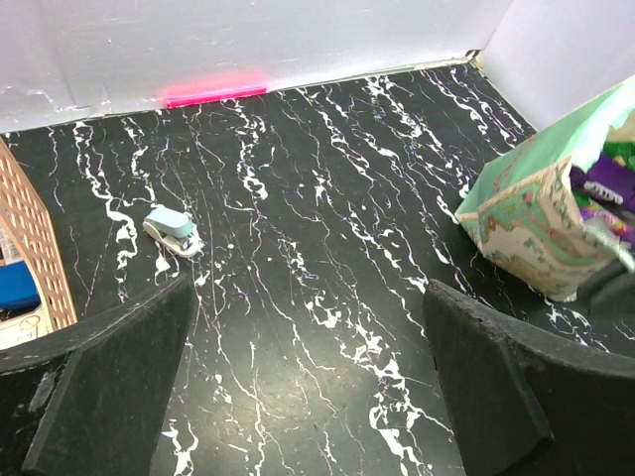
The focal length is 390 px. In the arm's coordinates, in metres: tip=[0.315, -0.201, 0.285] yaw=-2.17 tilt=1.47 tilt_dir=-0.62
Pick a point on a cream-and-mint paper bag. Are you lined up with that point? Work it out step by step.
Cream-and-mint paper bag: at (521, 213)
Going straight down, the gripper lands at: (252, 417)
Offset right in the picture ≈ 0.229 m
Offset up in the picture ≈ 0.161 m
Picture right, in the arm's axes = (cos(yaw), sin(yaw)) = (cos(-2.17), sin(-2.17)) = (-0.564, -0.826)
Picture up, in the arm's axes = (-sin(yaw), cos(yaw)) = (0.826, -0.564)
Move = offset right · picture right + offset up · picture up = 0.229 · (-0.564, -0.826) + 0.161 · (0.826, -0.564) = (0.004, -0.280) m
Target = tip + move = (0.315, -0.201) + (0.004, -0.280) = (0.319, -0.481) m
Length of the move = √(0.004² + (-0.280)²) = 0.280 m
Lined up (within 0.02 m)? 0.280 ≥ 0.02, so no
